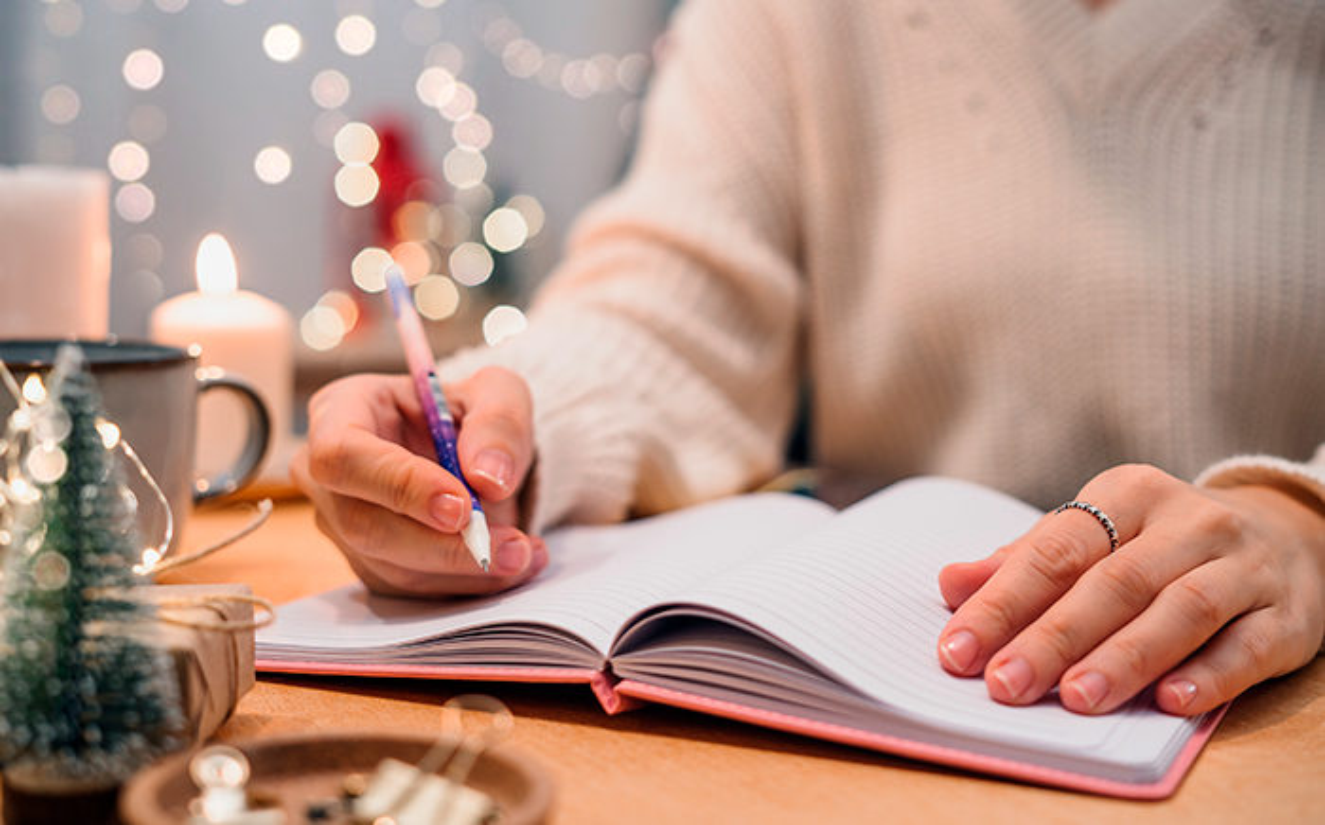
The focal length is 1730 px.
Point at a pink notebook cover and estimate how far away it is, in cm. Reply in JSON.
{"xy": [809, 727], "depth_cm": 46.8}
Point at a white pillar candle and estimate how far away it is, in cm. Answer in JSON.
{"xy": [231, 351], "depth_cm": 79.2}
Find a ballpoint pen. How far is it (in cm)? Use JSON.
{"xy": [436, 409], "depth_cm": 57.8}
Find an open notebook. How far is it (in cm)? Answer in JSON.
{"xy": [758, 631], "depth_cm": 47.6}
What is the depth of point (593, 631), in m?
0.502
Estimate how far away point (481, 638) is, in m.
0.514
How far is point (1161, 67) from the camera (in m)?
0.804
